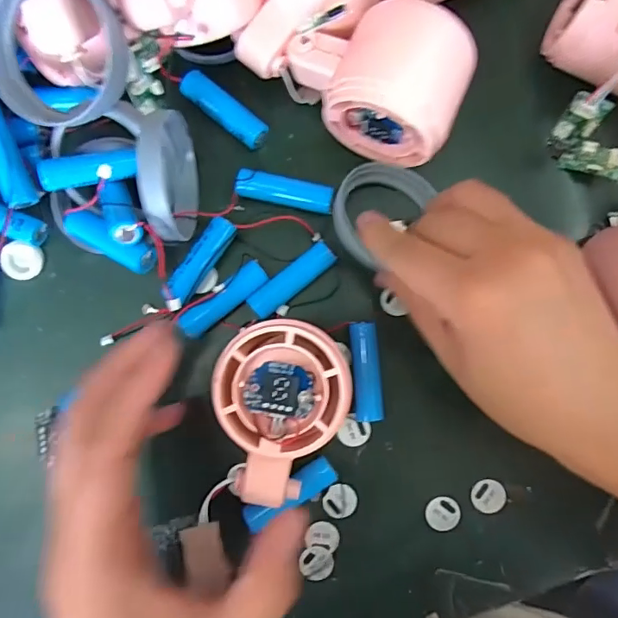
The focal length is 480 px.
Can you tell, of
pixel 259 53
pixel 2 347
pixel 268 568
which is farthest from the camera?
pixel 2 347

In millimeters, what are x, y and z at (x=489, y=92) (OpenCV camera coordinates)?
(100, -120, 267)

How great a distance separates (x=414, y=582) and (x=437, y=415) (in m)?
0.084

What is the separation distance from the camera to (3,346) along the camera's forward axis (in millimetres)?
256

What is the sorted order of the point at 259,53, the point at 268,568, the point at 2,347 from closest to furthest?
1. the point at 268,568
2. the point at 259,53
3. the point at 2,347

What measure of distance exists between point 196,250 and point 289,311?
56 mm

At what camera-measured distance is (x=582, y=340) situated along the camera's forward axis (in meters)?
0.171

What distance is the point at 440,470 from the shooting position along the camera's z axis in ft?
0.808

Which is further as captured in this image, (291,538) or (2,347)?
(2,347)

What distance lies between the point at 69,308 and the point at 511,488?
0.812ft

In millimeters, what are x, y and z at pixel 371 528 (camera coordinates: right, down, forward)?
(32, 111, 245)

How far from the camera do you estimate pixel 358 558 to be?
0.801 feet

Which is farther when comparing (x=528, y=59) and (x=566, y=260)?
(x=528, y=59)

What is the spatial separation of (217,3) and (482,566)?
0.974 ft

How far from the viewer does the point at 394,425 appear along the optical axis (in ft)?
0.818

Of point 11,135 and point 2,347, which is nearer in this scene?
point 11,135

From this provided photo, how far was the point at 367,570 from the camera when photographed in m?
0.244

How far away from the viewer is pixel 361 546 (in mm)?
244

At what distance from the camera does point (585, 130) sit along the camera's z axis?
223 millimetres

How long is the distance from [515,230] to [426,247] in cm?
3.3

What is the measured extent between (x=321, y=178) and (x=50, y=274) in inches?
6.02

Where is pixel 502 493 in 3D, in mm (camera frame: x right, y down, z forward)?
(98, 94, 245)

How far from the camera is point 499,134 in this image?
27.3 centimetres
